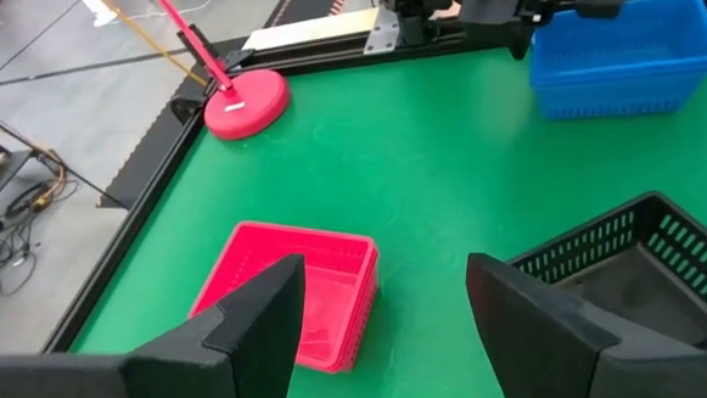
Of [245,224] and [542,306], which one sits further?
[245,224]

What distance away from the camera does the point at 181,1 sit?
3734 millimetres

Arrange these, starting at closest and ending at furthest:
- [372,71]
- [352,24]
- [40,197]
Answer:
[372,71] < [352,24] < [40,197]

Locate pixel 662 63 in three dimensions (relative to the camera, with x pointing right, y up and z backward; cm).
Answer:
(28.2, 12.3, -35.9)

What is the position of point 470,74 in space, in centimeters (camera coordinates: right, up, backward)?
(16.2, 17.2, -54.7)

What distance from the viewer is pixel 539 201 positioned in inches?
15.61

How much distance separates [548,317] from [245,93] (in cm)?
65.7

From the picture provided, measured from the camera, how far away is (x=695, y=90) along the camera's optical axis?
16.34 inches

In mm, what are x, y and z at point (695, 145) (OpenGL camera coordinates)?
(330, 52, -379)

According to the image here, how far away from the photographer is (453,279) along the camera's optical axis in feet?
1.23

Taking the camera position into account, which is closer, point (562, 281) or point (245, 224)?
point (562, 281)

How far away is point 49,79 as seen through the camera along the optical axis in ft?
11.83

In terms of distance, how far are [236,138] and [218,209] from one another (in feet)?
0.45

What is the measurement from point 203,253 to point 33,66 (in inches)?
191.15

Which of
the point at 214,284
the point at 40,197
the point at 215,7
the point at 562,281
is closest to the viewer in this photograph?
the point at 562,281

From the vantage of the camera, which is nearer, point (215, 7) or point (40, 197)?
point (40, 197)

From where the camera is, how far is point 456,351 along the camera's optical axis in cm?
33.6

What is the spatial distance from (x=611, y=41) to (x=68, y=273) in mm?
2253

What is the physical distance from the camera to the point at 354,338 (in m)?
0.34

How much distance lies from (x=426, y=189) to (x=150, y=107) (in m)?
2.73

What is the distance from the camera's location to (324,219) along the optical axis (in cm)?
47.2

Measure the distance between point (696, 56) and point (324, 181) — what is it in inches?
15.52

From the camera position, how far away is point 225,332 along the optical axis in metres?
0.06
